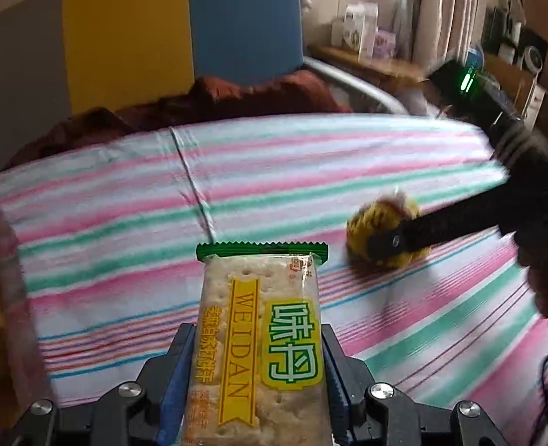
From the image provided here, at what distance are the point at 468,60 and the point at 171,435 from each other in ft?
6.80

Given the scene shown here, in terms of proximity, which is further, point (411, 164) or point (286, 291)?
point (411, 164)

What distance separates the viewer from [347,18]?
1086 millimetres

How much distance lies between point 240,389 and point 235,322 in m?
0.03

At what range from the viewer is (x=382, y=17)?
1236 mm

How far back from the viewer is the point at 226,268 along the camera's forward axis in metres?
0.13

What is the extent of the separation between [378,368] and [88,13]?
3.287ft

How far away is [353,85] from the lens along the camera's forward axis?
76.5 centimetres

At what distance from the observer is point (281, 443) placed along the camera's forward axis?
0.07 metres

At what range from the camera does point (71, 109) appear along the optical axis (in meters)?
0.71

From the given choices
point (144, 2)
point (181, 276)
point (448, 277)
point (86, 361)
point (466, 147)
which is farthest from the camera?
point (144, 2)

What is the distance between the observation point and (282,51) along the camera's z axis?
891mm

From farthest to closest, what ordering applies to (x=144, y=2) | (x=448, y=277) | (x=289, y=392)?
1. (x=144, y=2)
2. (x=448, y=277)
3. (x=289, y=392)

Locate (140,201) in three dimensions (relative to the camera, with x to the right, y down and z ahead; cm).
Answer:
(-12.8, -2.3, 27.9)

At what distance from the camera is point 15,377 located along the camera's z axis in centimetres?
8.9

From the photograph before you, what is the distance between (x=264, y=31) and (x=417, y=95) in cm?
59.3

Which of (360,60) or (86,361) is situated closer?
(86,361)

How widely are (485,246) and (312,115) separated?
1.169ft

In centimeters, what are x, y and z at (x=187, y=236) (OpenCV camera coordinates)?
(-7.1, 1.1, 24.6)

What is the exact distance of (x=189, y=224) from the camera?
258 millimetres

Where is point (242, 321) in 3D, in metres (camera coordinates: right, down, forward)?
(-0.011, 0.035, 0.106)

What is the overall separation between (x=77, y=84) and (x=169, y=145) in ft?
2.00
